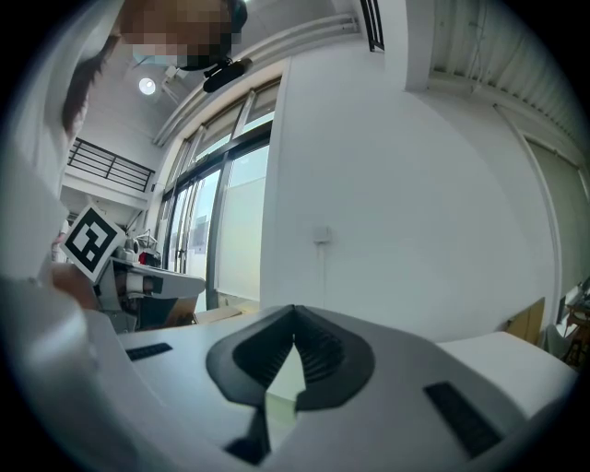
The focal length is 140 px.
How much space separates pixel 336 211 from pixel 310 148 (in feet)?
1.630

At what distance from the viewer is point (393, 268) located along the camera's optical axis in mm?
550

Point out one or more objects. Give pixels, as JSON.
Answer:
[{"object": "green folder", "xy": [285, 381]}]

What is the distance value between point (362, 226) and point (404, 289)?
0.357 metres

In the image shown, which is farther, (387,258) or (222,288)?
(222,288)

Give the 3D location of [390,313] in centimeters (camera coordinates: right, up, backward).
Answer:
(42.4, -35.5, -51.2)

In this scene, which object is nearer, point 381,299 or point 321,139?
point 381,299

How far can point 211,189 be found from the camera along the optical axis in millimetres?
1817

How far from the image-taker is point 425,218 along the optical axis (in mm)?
520

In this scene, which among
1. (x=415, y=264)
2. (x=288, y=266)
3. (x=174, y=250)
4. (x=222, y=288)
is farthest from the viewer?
(x=174, y=250)

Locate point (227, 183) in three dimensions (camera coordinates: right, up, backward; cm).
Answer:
(-95.3, 71.2, -170.0)

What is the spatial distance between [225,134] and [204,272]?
2622mm

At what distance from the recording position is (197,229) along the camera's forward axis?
1.769 m

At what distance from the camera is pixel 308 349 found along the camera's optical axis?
8.4cm

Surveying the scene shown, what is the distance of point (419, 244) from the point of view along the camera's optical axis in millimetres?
516

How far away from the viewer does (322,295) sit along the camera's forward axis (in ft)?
2.154

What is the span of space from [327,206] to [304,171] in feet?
0.958

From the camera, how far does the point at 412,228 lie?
21.29 inches
